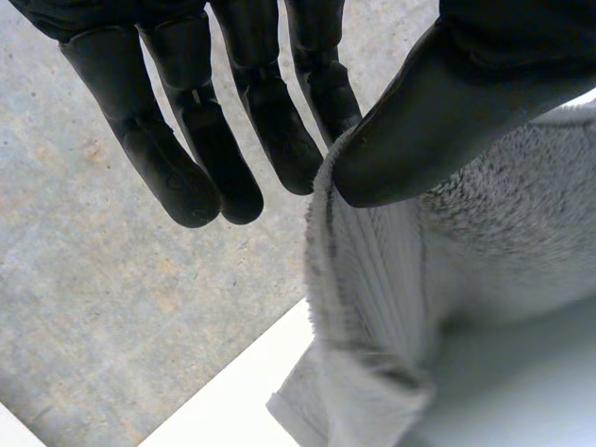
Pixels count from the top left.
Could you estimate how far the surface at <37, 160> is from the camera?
Its depth is about 55.4 centimeters.

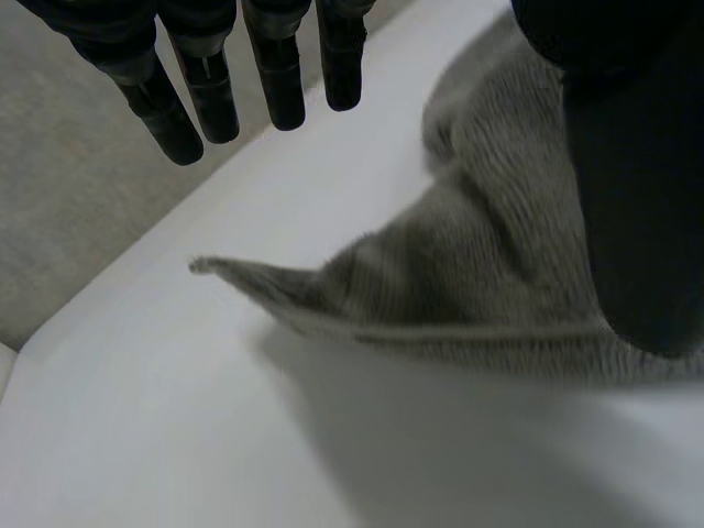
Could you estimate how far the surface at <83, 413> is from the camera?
Its depth is about 37.1 centimeters.

